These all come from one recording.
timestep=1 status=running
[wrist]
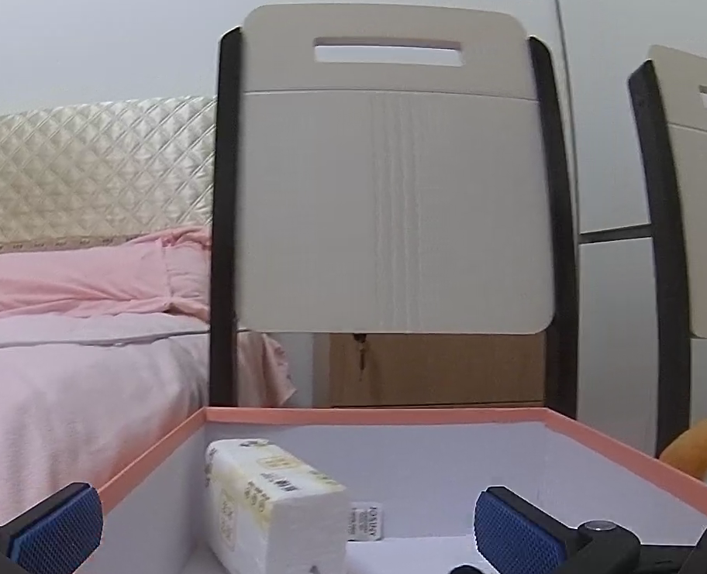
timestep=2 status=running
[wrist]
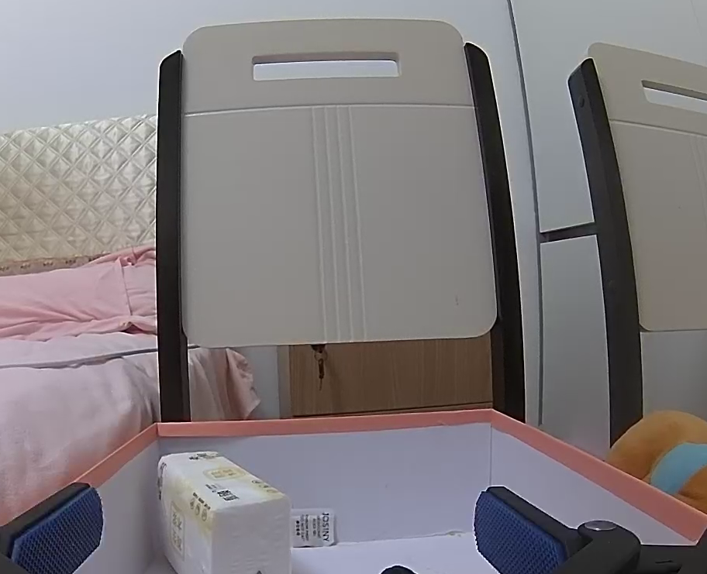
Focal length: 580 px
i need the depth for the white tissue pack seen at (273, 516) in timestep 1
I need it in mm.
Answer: 316mm.
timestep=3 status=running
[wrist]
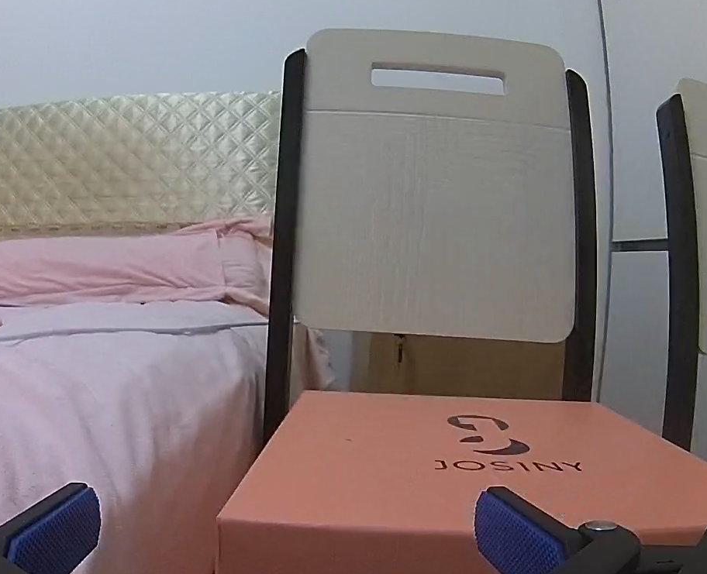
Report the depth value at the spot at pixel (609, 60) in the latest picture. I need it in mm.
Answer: 1445mm.
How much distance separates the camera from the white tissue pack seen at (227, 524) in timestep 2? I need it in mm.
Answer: 325mm.
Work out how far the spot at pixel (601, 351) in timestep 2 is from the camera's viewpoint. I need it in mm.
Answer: 1208mm.
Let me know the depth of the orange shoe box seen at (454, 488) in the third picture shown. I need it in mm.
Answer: 271mm.
